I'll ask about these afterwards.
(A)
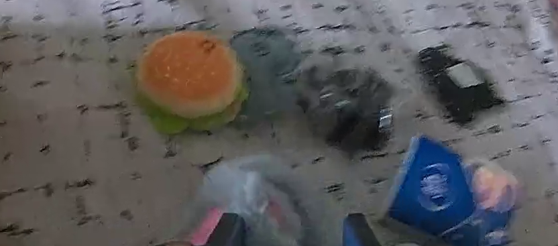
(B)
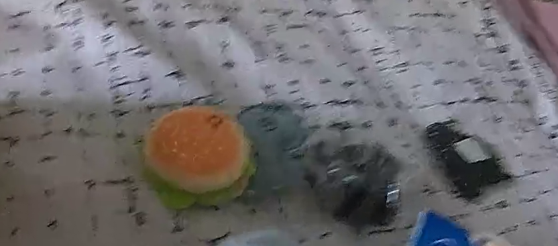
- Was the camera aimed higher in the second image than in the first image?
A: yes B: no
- A
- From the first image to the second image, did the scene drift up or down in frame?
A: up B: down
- B
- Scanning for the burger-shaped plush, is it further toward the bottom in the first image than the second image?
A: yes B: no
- B
